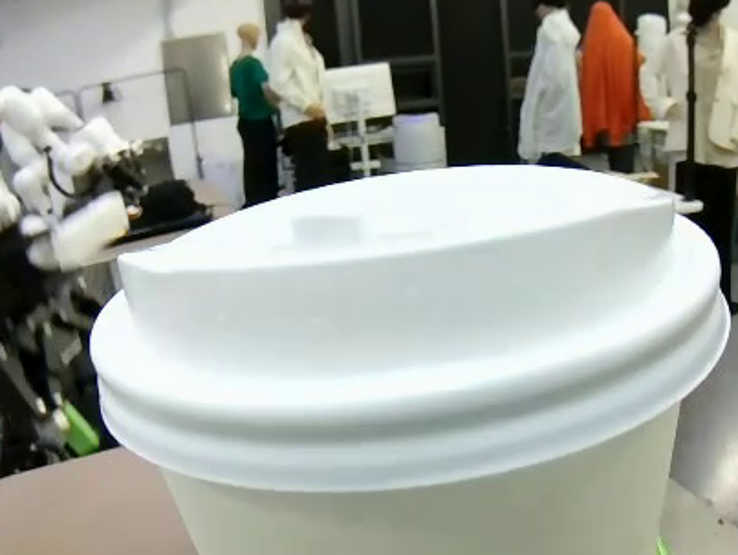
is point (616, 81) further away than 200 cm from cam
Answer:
Yes.
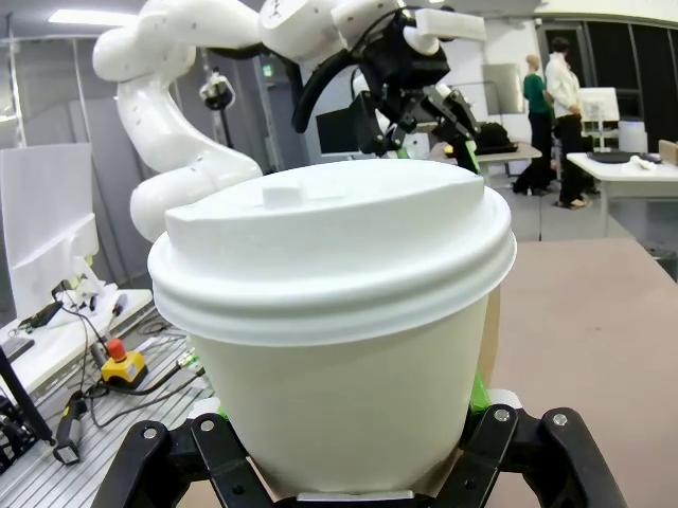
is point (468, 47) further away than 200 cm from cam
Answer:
Yes.
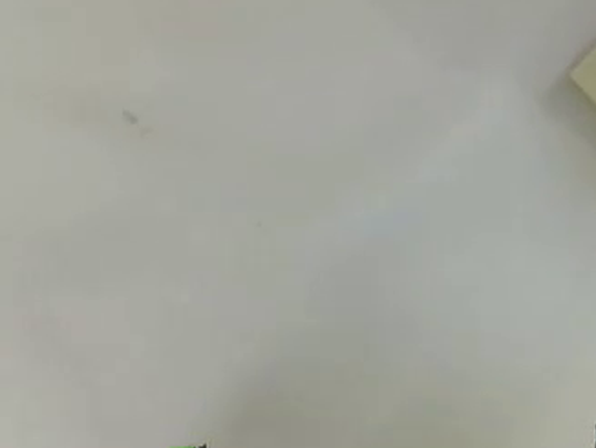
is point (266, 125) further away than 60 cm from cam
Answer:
No.
